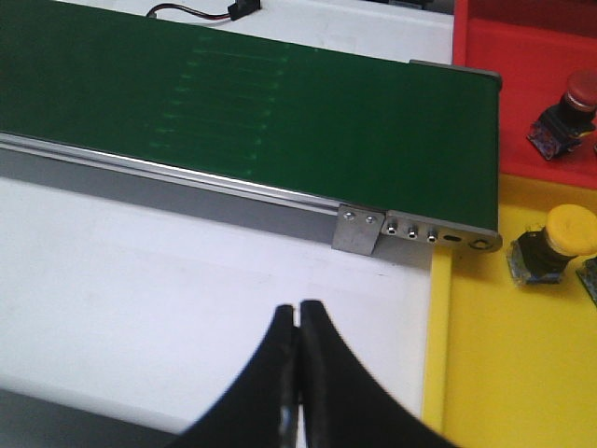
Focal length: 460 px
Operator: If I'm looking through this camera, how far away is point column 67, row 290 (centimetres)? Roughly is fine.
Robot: Around 36 centimetres
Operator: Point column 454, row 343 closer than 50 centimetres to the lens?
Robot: Yes
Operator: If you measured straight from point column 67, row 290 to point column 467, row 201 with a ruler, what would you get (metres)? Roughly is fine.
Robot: Around 0.31 metres
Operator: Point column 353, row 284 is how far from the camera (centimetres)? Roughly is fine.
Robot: Around 37 centimetres
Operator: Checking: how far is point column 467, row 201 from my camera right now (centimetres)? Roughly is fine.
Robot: Around 33 centimetres
